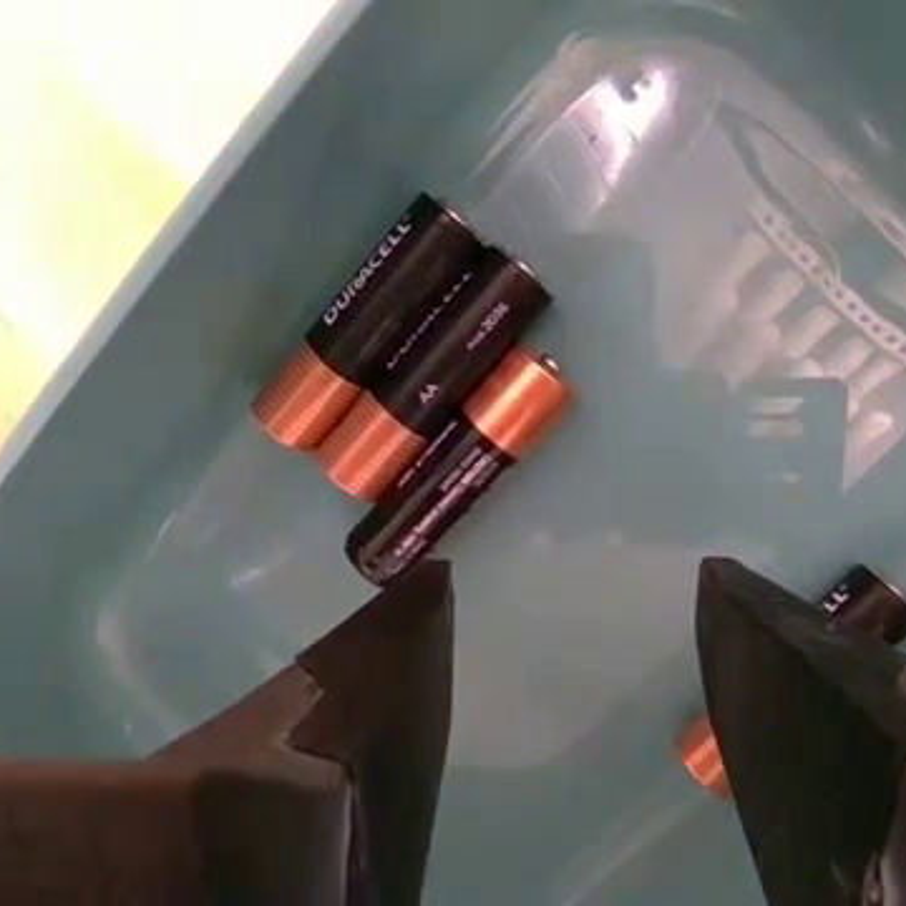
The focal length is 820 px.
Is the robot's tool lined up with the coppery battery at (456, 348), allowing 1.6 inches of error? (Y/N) Y
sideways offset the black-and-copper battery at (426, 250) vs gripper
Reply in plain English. Compared with the fingertips, the black-and-copper battery at (426, 250) sits off to the side by 0.8 inches left.
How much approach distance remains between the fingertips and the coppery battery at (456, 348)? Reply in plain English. The forward distance from the fingertips along the gripper's pointing direction to the coppery battery at (456, 348) is 1.5 inches.
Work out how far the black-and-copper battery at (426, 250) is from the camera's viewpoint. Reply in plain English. From the viewpoint of this photo, the black-and-copper battery at (426, 250) is 5.3 inches away.
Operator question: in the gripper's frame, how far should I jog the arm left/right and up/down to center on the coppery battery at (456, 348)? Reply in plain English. In the tool frame, pointing the fingers straight at the coppery battery at (456, 348) calls for a shift of 0.6 inches left and 1.0 inches up.
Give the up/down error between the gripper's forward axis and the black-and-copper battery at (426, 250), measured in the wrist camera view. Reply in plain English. The TCP, moving up or down in the tool frame to center on the black-and-copper battery at (426, 250), needs to go 1.6 inches up.
